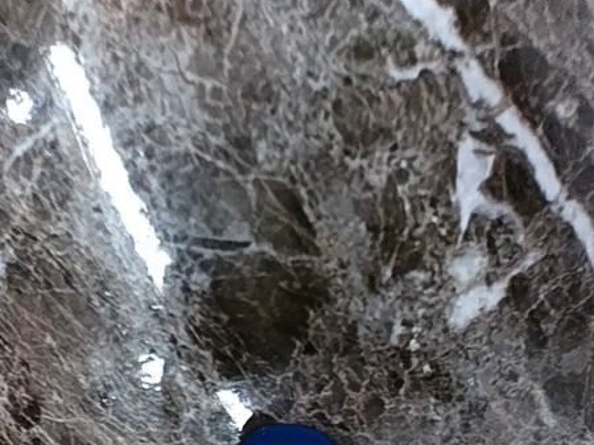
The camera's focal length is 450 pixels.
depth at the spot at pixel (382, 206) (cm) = 9.5
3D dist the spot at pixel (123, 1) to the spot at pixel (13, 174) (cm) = 4.8
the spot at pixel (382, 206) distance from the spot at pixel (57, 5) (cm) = 8.9
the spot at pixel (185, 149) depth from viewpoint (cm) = 9.4
